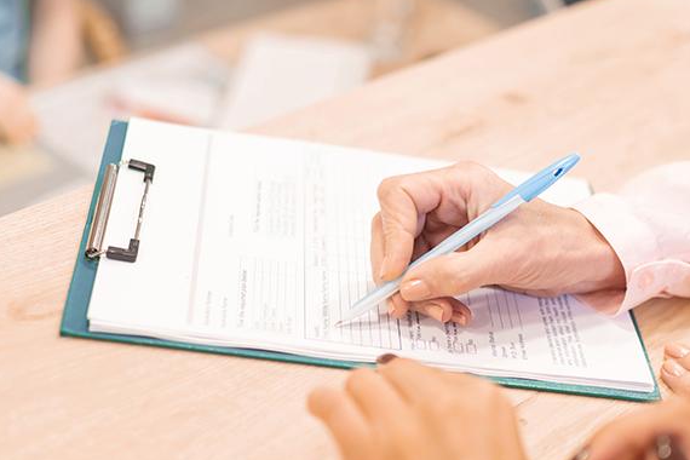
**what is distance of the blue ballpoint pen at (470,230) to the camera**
~0.733 metres

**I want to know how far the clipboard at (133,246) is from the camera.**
~0.726 metres

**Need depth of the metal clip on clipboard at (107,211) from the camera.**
~0.740 metres

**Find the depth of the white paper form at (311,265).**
~0.750 metres

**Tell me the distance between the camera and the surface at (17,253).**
~0.728 metres

